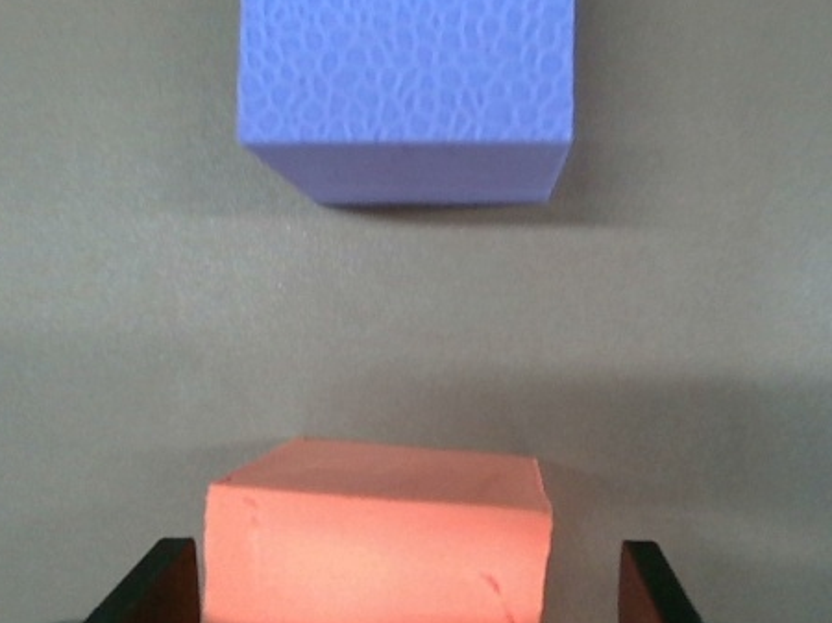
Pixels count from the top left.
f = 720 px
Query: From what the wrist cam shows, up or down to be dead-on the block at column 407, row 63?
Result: That's a move up.
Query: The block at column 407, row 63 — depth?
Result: Somewhere near 127 mm.
